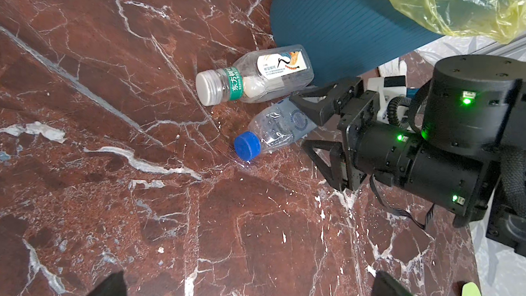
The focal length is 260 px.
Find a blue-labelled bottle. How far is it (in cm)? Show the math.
Position in the image: (279, 125)
Endpoints: (260, 112), (281, 147)
Apparent size = √((281 − 260)² + (147 − 112)²) = 41 px
Physical size ≈ 5.0 cm
Distance = focal length × physical size ÷ apparent size = 260 × 5.0 ÷ 41 = 31.7 cm
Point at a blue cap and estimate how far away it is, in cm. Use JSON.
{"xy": [246, 142], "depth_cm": 31.7}
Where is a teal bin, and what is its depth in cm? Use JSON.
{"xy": [352, 32], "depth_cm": 35.1}
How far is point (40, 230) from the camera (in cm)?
23.0
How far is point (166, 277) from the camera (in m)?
0.273
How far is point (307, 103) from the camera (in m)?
0.304
